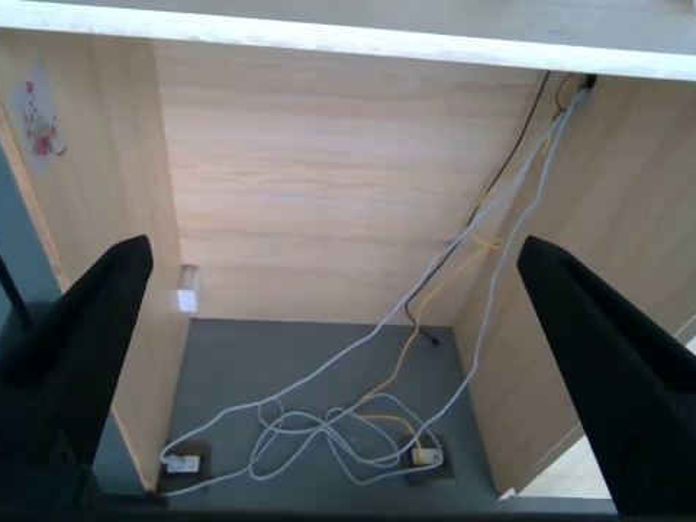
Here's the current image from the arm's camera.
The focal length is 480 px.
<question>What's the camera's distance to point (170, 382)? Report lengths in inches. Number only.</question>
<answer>44.3</answer>
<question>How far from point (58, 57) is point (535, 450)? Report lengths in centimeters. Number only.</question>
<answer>106.9</answer>
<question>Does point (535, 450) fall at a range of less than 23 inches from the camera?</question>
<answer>no</answer>
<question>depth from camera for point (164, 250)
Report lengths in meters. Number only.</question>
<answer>0.982</answer>
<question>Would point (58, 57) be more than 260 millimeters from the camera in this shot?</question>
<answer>yes</answer>
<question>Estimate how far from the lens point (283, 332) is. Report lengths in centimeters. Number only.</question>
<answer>136.0</answer>
